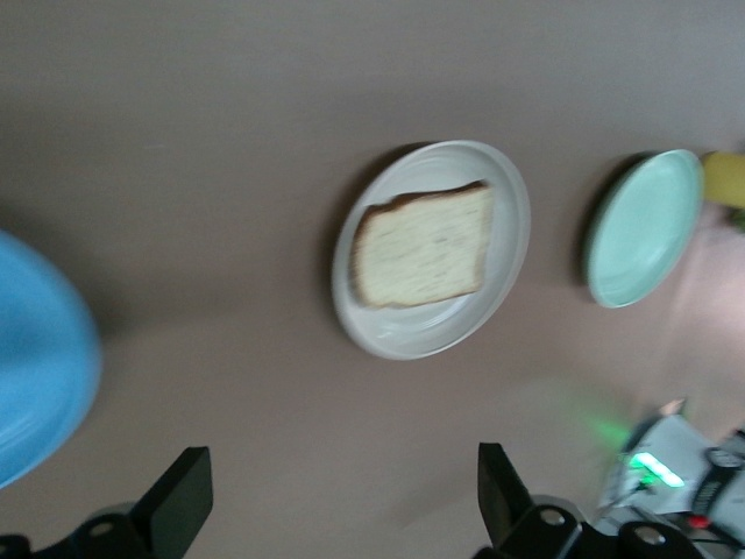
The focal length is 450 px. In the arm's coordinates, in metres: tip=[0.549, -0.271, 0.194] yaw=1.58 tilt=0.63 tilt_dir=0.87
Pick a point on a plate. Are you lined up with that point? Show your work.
Plate: at (503, 249)
Going straight down, the gripper lands at: (220, 258)
Gap right in the picture ≈ 0.261 m
Gap up in the picture ≈ -0.046 m
Picture right, in the arm's axes = (cos(yaw), sin(yaw)) = (cos(1.58), sin(1.58)) = (-0.009, 1.000)
Picture up, in the arm's axes = (-sin(yaw), cos(yaw)) = (-1.000, -0.009)
Move = gap right × picture right + gap up × picture up = 0.261 × (-0.009, 1.000) + (-0.046) × (-1.000, -0.009) = (0.044, 0.261) m
Goal = tip + move = (0.549, -0.271) + (0.044, 0.261) = (0.593, -0.010) m
Distance to move = √(0.044² + 0.261²) = 0.265 m
Lined up (within 0.02 m)? 0.265 ≥ 0.02, so no
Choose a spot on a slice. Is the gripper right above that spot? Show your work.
Slice: at (425, 245)
Going straight down, the gripper lands at: (220, 258)
Gap right in the picture ≈ 0.166 m
Gap up in the picture ≈ -0.020 m (measured parallel to the ground, though from here the point appears above the landing spot)
Picture right, in the arm's axes = (cos(yaw), sin(yaw)) = (cos(1.58), sin(1.58)) = (-0.009, 1.000)
Picture up, in the arm's axes = (-sin(yaw), cos(yaw)) = (-1.000, -0.009)
Move = gap right × picture right + gap up × picture up = 0.166 × (-0.009, 1.000) + (-0.020) × (-1.000, -0.009) = (0.019, 0.166) m
Goal = tip + move = (0.549, -0.271) + (0.019, 0.166) = (0.568, -0.105) m
Distance to move = √(0.019² + 0.166²) = 0.167 m
Lined up (within 0.02 m)? 0.167 ≥ 0.02, so no
